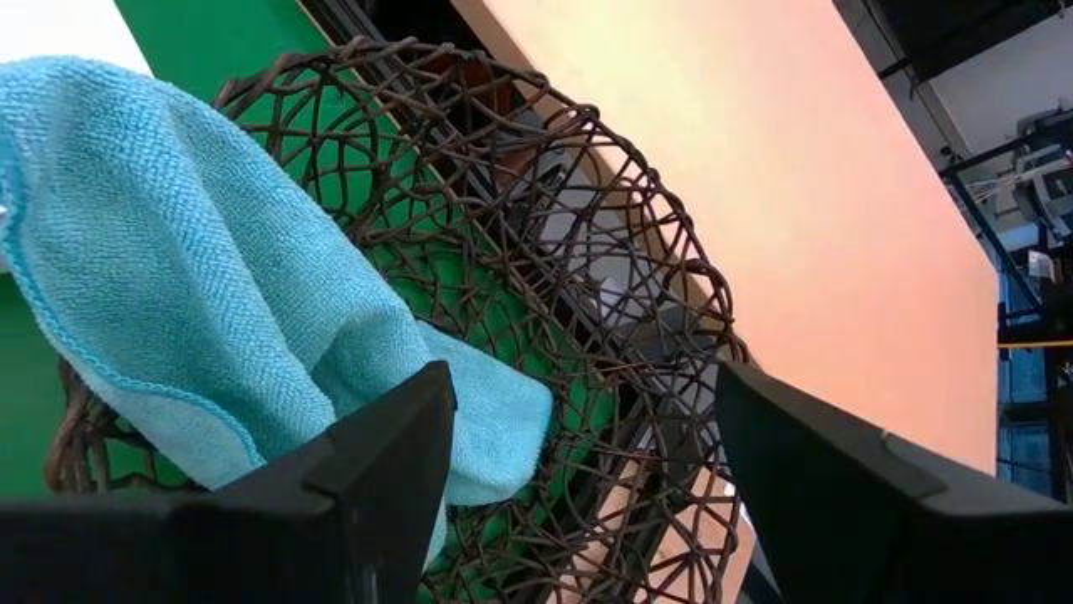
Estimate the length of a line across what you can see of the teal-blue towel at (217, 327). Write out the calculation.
Physical size ≈ 8.8 cm
Edges: (135, 425), (318, 209)
Apparent size = √((318 - 135)² + (425 - 209)²) = 283 px
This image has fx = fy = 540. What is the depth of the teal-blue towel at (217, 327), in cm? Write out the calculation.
Distance = focal length × physical size / apparent size = 540 × 8.8 / 283 = 16.8 cm
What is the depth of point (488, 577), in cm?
30.3
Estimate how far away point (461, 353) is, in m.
0.305
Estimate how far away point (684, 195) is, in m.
0.505
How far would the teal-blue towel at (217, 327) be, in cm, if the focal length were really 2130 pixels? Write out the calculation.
Distance = focal length × physical size / apparent size = 2130 × 8.8 / 283 = 66.2 cm
